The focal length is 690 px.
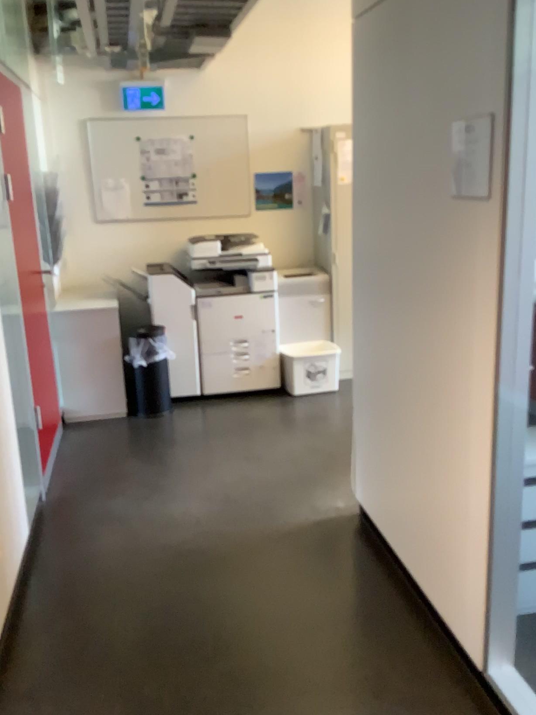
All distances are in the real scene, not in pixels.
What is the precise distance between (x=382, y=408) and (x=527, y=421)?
2.39 ft

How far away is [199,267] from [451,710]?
3377mm

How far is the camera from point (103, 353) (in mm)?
4588

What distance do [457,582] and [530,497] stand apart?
0.37m

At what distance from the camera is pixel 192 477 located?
372 cm

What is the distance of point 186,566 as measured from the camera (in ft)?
9.49

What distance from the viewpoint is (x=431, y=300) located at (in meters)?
2.26

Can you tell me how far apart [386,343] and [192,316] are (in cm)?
235

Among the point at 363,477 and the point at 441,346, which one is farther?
the point at 363,477

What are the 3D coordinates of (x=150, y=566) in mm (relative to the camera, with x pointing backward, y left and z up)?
(-2904, 493, -870)

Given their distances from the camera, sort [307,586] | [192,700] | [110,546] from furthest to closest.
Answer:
[110,546]
[307,586]
[192,700]

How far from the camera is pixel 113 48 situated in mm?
3884

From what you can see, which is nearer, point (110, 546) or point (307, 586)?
point (307, 586)

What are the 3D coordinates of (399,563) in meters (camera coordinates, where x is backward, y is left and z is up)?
(-2.82, -0.53, -0.82)

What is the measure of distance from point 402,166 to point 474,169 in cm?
54

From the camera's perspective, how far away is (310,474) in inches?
146

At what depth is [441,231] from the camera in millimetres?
2139

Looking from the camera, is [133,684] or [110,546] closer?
[133,684]

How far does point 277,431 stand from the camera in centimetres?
430

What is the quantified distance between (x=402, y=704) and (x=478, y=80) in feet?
5.91

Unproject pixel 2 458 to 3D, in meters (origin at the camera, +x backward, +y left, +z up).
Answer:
(-2.54, 0.98, -0.37)

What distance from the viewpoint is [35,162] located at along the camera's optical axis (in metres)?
4.17

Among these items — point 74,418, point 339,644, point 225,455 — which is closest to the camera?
point 339,644
